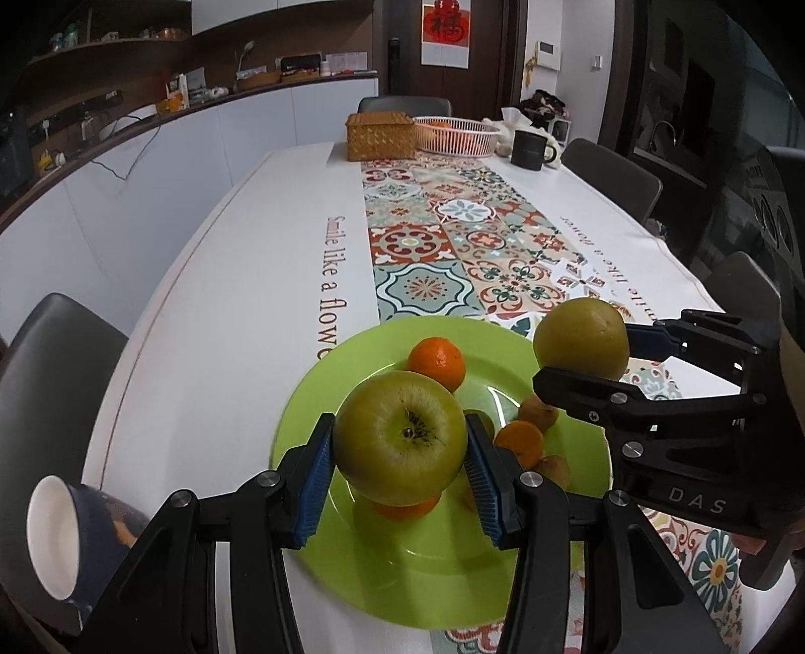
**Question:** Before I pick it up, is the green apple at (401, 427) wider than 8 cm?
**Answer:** No.

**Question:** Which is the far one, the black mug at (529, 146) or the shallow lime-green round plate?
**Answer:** The black mug.

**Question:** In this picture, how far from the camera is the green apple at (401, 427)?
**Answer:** 10.0 cm.

